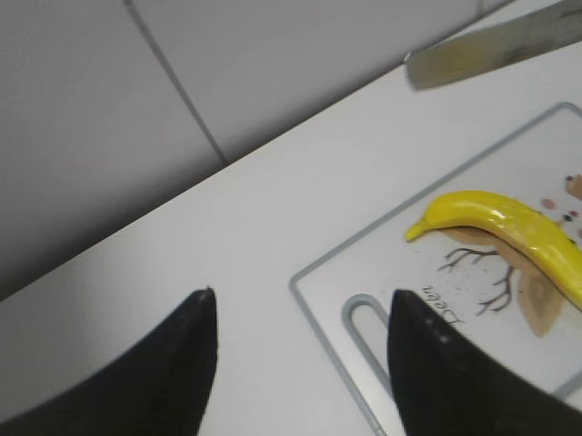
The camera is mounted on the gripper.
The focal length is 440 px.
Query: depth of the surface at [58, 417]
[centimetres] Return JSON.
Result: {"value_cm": 6.4}
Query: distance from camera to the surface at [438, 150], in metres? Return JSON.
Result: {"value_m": 0.514}
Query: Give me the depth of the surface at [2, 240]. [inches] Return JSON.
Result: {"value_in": 21.5}
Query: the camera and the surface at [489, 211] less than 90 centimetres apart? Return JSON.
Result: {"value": true}
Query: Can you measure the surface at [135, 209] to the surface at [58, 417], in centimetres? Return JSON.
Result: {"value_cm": 57.2}
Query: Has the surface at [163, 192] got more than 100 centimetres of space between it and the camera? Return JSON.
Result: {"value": false}
